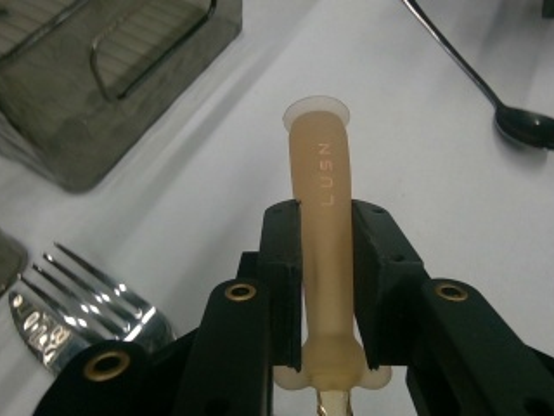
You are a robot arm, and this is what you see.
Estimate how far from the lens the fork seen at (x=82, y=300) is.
~15.6 cm

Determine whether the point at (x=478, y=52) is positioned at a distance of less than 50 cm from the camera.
yes

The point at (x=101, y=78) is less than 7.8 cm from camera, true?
no

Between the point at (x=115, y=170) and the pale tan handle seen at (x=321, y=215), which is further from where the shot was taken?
the point at (x=115, y=170)

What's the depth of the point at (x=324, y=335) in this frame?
~7.3 cm

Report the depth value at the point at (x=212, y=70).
~22.5 cm

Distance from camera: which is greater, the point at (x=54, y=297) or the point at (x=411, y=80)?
the point at (x=411, y=80)

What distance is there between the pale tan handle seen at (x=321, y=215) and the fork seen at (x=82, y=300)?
~12.1 cm

